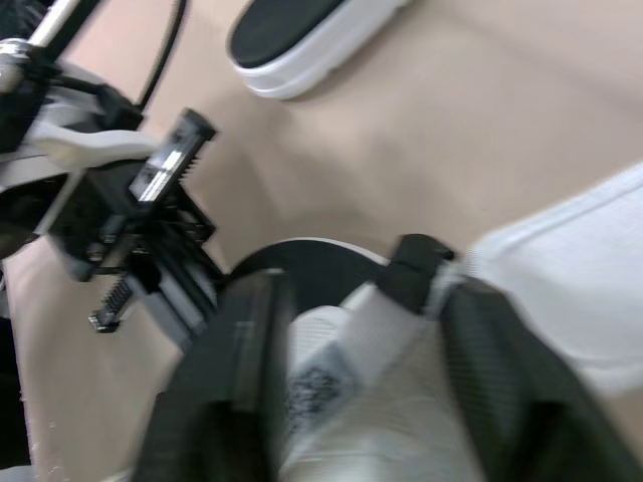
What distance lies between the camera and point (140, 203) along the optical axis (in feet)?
0.524

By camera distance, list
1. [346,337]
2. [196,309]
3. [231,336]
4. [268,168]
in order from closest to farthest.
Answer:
[231,336] < [346,337] < [196,309] < [268,168]

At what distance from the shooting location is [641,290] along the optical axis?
0.092 metres

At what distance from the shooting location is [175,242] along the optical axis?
16.7 centimetres

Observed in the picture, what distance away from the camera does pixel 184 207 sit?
0.187 meters

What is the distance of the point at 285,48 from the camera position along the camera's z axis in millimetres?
193

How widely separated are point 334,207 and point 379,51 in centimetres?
8.9

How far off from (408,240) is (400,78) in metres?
0.129

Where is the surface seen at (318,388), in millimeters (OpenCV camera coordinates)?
(0, 32, 89)

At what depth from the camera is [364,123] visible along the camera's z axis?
7.71 inches

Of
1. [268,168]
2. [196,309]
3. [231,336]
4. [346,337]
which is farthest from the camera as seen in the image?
[268,168]

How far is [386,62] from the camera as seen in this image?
200 mm

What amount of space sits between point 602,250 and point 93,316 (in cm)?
21.2

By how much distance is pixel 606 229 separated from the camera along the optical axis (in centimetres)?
9.9

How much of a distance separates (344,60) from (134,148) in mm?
112

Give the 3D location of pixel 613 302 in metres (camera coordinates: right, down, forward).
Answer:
(0.071, 0.014, 0.094)

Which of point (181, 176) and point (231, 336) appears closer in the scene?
point (231, 336)

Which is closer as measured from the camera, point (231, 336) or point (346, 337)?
point (231, 336)

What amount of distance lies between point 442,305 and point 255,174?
163 mm

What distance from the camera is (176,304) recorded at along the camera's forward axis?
0.520ft

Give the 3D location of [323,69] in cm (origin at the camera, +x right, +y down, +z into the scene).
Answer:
(0.1, -9.0, 20.1)

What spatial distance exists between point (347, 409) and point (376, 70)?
17.2 cm
